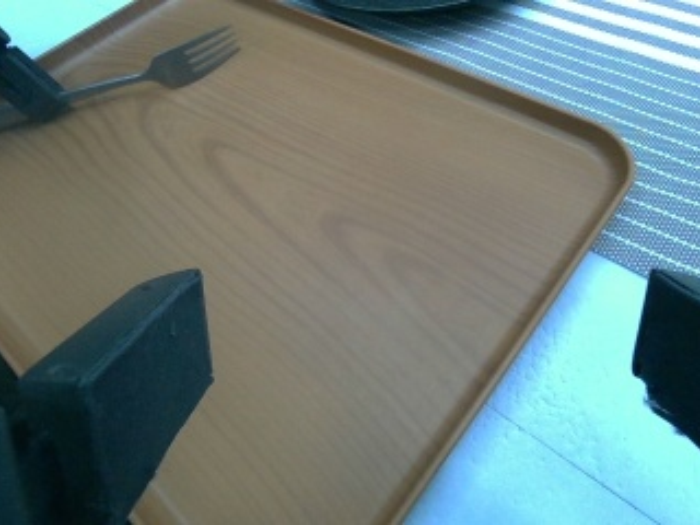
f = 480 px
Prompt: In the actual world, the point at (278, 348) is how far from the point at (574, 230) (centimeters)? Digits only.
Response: 14.5

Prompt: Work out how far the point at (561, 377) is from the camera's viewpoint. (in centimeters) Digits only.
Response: 18.4

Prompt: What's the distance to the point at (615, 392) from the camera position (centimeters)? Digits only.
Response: 17.8

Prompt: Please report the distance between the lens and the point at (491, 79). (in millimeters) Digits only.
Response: 267

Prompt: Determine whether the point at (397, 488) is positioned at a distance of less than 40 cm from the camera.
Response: Yep

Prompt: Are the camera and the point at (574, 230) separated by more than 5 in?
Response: Yep

